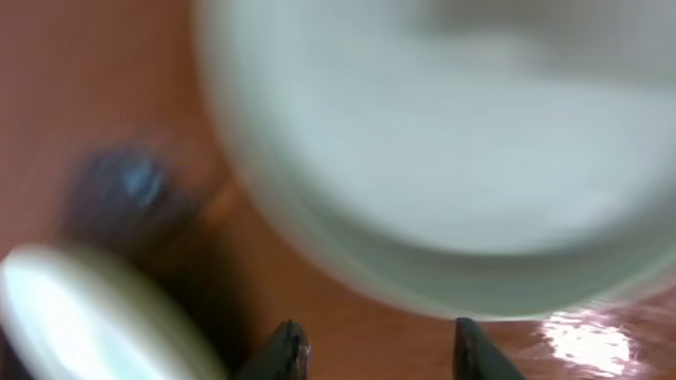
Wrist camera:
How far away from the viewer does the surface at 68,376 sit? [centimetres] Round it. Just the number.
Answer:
32
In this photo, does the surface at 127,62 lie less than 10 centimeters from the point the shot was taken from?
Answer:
no
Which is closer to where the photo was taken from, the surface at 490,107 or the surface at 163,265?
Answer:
surface at 490,107
